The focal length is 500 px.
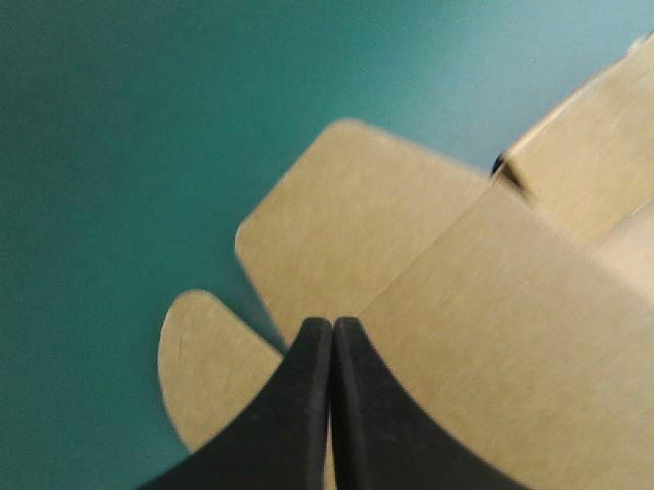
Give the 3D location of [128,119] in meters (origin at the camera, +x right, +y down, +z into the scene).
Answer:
(-0.168, -0.086, 0.432)

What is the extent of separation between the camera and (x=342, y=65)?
0.441m

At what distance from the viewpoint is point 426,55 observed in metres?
0.441

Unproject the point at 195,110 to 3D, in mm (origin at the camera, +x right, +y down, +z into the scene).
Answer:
(-111, -94, 432)

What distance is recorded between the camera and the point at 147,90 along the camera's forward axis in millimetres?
440

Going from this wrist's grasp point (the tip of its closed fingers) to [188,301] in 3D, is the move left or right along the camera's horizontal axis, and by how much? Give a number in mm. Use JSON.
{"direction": "left", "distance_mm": 103}

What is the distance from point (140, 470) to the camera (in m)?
0.349

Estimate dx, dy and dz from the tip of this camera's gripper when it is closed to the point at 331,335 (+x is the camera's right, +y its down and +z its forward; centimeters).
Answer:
(0.0, -0.8, -1.4)

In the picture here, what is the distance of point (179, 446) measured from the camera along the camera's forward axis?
1.156 feet

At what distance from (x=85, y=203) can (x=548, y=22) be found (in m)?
0.422

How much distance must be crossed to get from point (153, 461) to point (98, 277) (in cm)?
14.1

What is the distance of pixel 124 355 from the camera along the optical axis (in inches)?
14.69

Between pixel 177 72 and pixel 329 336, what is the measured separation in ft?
1.289

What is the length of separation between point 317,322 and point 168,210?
0.317 meters

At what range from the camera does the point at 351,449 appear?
7.1 centimetres

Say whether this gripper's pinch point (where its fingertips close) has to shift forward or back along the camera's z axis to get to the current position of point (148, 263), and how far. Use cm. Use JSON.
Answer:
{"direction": "forward", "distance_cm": 27.0}

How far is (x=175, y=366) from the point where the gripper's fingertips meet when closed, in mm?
273

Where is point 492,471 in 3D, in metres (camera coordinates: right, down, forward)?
(0.021, 0.031, 0.064)

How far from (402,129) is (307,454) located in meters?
0.373

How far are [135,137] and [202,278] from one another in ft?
0.453

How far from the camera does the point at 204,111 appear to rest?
43.1 centimetres

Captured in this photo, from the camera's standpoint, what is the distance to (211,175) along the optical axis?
0.412 metres
